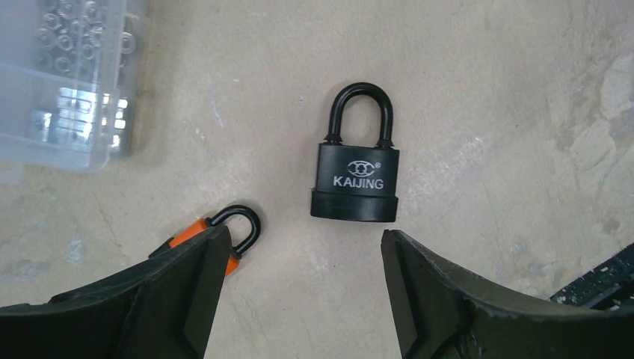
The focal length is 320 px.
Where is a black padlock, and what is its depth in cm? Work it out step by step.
Position in the image: (357, 170)
Opposite edges: (353, 220), (363, 82)
Size in the image = sqrt((363 - 353)^2 + (220 - 82)^2) = 138 px
Real size ≈ 8.7 cm
Distance = focal length * real size / size in the image = 320 * 8.7 / 138 = 20.2 cm
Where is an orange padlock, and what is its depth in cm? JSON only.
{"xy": [234, 209], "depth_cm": 21.7}
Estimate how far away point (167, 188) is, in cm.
22.2
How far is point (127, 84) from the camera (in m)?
0.207
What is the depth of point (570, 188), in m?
0.239
